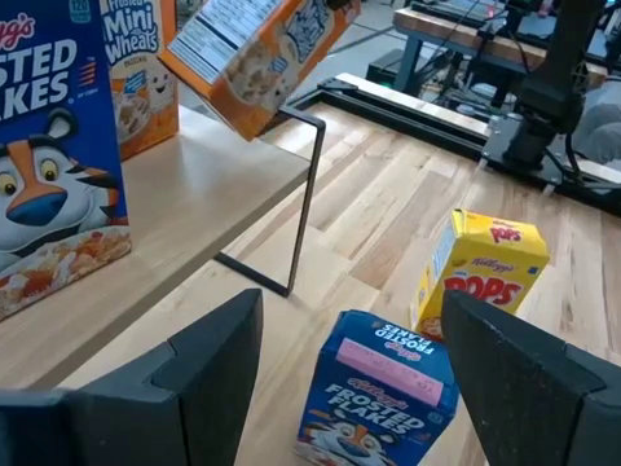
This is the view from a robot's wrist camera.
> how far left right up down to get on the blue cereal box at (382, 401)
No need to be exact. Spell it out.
Two centimetres to the right, then ten centimetres down.
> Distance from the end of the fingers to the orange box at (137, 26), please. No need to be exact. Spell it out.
Twenty-two centimetres.
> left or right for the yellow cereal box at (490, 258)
Right.
